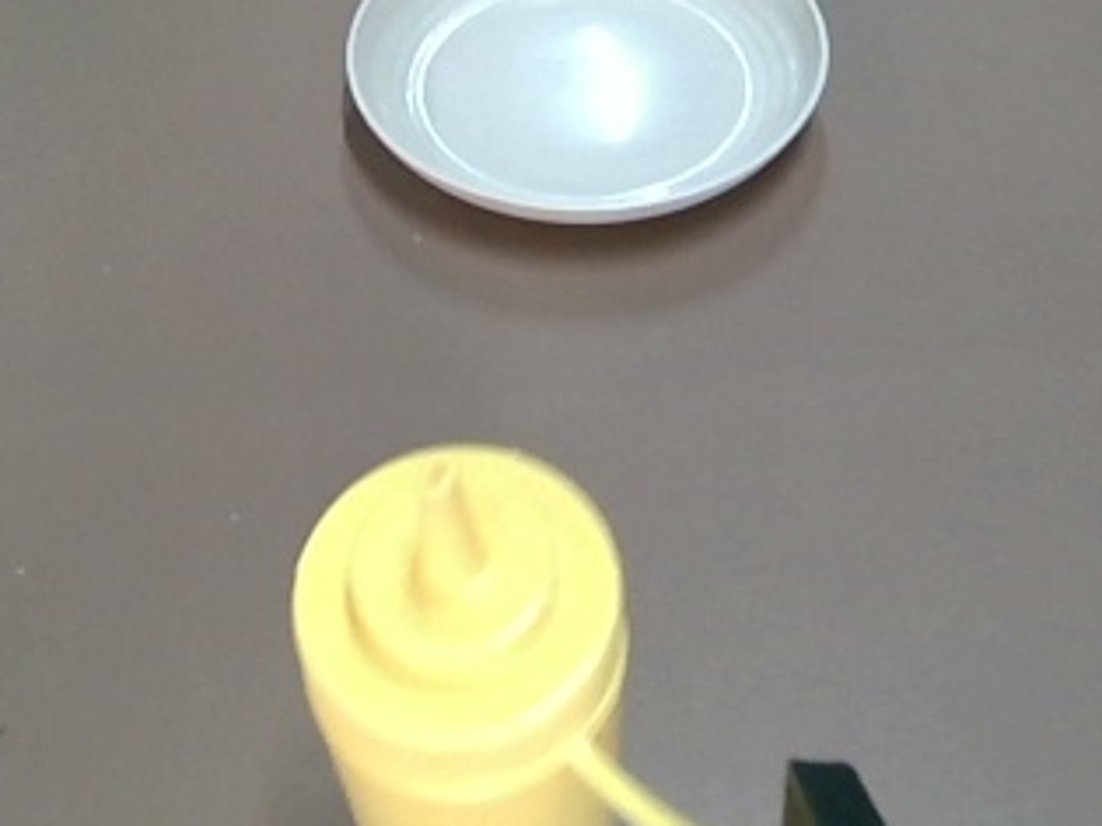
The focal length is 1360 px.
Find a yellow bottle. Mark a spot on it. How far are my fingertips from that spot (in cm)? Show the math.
Where the fingertips would meet: pixel (399, 793), depth ≈ 16.4 cm
Yellow bottle: pixel (463, 719), depth ≈ 23.1 cm
Ahead = object depth - fingertip depth = 23.1 - 16.4 = 6.7 cm
Right of the fingertips ≈ 0.7 cm
Down from the fingertips ≈ 1.2 cm
Total distance = √(ahead² + right² + down²) = √(6.7² + 0.7² + 1.2²) = 6.8 cm
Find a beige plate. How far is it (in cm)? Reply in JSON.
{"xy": [585, 61], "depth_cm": 58.0}
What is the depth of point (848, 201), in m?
0.528
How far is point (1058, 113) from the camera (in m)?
0.555
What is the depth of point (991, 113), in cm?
55.7
